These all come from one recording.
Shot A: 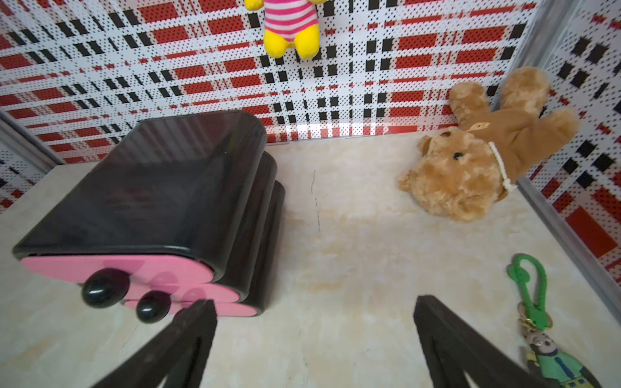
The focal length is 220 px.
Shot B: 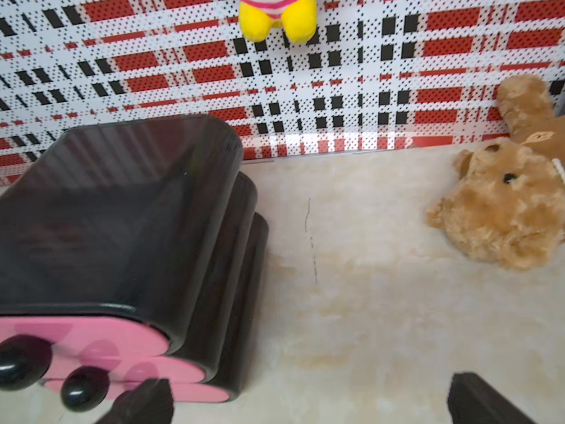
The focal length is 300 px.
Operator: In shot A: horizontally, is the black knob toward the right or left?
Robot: Left
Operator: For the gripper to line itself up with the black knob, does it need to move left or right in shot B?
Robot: Left
